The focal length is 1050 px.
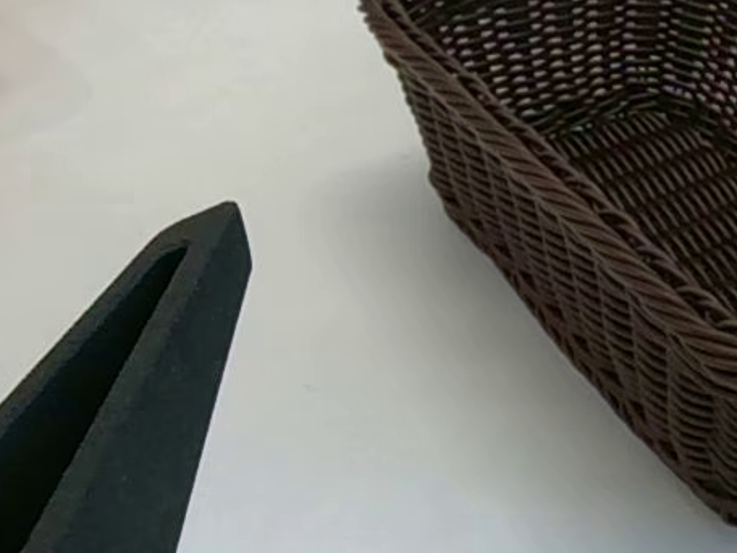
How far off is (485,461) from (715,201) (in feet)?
0.557

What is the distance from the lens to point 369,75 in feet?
1.860

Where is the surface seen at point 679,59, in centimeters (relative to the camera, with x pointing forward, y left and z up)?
(49.2, -15.2, 10.6)

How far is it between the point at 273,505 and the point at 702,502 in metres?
0.138

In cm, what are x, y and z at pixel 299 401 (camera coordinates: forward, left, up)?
(38.3, 2.2, -4.5)

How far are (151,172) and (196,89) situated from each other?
7.7 centimetres

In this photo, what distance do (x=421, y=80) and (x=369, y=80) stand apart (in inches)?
7.32

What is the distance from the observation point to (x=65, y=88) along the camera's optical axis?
1.928ft

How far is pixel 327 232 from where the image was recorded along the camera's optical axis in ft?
1.514

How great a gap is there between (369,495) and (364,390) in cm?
4.8

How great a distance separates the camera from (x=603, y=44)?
0.491m

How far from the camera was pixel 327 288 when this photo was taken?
43.0cm

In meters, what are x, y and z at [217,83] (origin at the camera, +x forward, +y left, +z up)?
(0.576, 0.077, 0.103)

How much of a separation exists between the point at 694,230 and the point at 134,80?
0.318m

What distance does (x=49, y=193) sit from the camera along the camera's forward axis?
1.664ft

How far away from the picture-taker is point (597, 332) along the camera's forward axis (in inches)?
13.53

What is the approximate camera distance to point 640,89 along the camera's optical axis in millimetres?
504

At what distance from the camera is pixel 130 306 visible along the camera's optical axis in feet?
0.350
